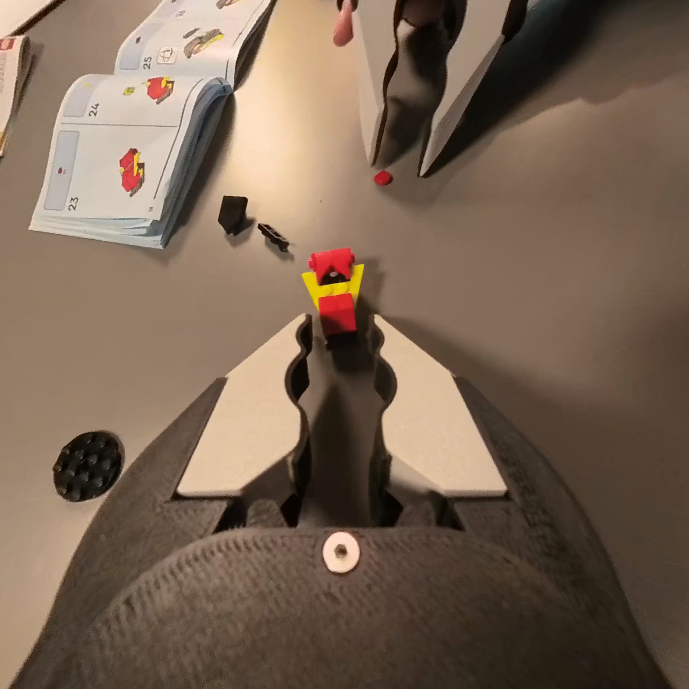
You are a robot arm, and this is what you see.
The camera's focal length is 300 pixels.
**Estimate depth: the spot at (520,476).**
The spot at (520,476) is at a depth of 6.6 cm.

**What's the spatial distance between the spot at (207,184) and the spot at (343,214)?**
Measured in 3D, the distance from the spot at (207,184) to the spot at (343,214) is 9.5 cm.

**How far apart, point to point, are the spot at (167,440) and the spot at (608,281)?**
The actual distance between the spot at (167,440) and the spot at (608,281) is close to 19.8 cm.

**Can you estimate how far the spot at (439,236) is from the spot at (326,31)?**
As the crow flies, the spot at (326,31) to the spot at (439,236) is 20.1 cm.

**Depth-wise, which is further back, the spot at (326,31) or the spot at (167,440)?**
For the spot at (326,31) versus the spot at (167,440), the deeper object is the spot at (326,31).

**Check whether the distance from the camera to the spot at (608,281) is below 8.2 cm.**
No.

